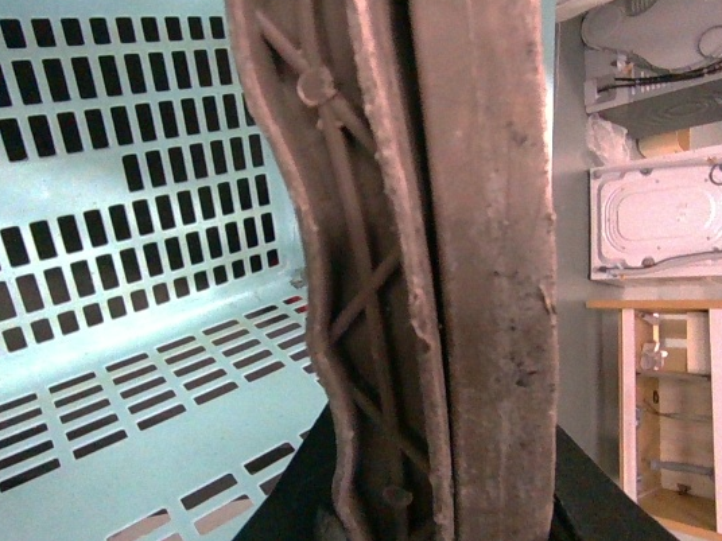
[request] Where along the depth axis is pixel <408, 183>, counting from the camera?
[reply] 7.3 centimeters
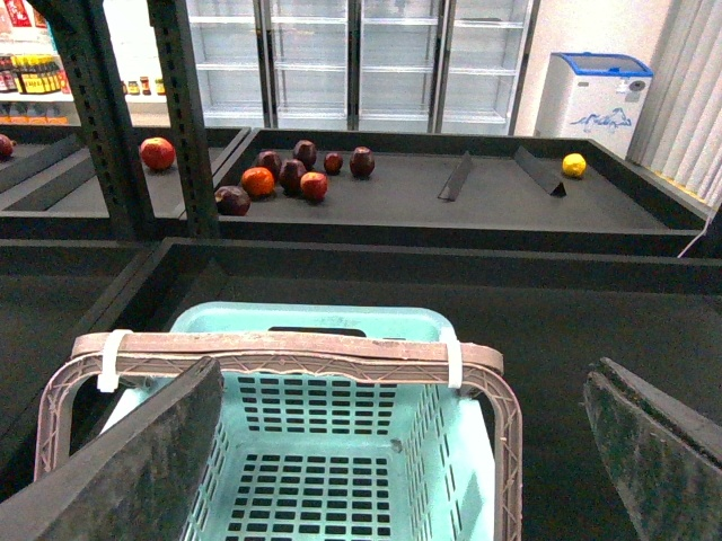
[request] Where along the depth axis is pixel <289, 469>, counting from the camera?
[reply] 53.8 centimeters
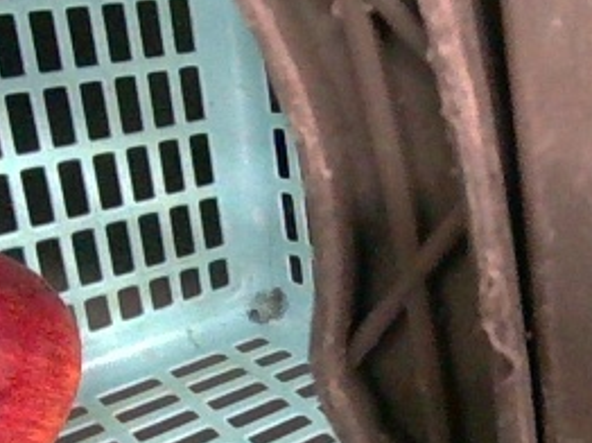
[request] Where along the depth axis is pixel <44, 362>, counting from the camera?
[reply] 27.2 centimeters
